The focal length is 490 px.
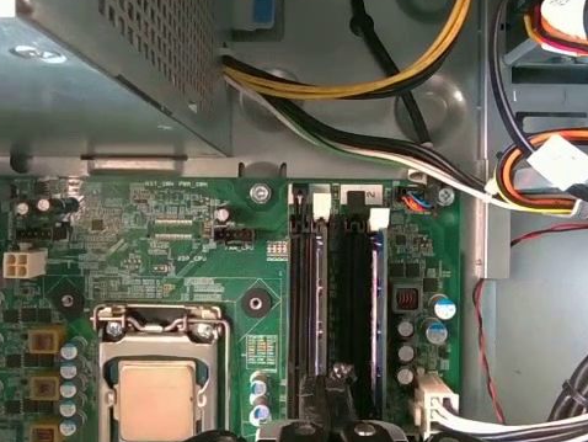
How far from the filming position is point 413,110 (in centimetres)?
19.8

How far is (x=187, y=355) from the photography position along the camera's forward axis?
0.189 metres

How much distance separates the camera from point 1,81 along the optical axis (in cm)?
8.0

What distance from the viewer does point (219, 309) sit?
19.2 centimetres

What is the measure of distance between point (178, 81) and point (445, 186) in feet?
0.380

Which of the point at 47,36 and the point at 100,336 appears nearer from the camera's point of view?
the point at 47,36

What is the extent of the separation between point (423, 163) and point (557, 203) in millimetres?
48

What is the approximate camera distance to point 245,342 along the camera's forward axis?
19.4 cm

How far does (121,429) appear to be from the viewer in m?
0.189

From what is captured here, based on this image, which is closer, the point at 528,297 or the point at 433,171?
the point at 433,171

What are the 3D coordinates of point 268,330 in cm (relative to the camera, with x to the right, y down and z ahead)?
(-1.0, 4.3, 19.3)

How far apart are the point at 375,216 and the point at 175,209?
0.078 meters

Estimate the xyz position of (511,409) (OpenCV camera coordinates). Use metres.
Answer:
(0.092, 0.079, 0.207)

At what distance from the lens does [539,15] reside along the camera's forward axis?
5.68 inches

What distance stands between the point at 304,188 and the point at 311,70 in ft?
0.174

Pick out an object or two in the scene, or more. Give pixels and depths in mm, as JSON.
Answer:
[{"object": "processor socket", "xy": [155, 398], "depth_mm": 189}, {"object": "perforated grey power supply", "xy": [87, 26], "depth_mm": 66}]

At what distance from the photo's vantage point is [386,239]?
7.46 inches

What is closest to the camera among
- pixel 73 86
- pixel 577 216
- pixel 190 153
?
pixel 73 86
